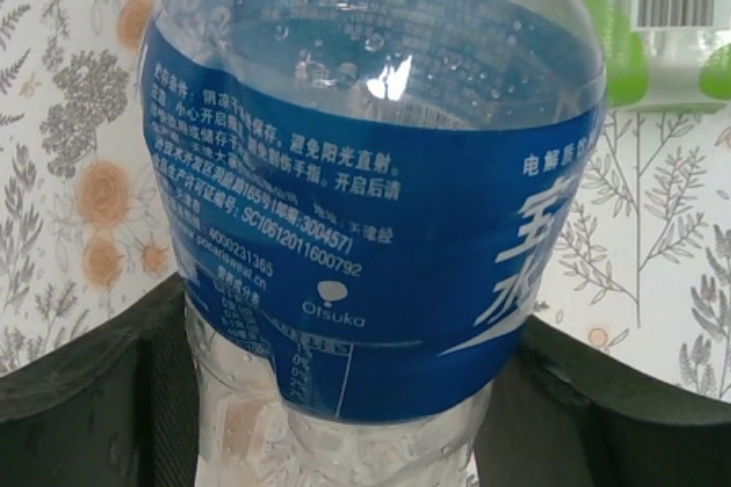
Say the depth of the blue label at (370, 255).
1. 1.8 in
2. 4.0 in
3. 6.0 in
4. 2.7 in
Answer: 4
Fingertips to the bottle at (373, 69): how far?
1. 1.2 in
2. 6.0 in
3. 3.5 in
4. 2.1 in
Answer: 3
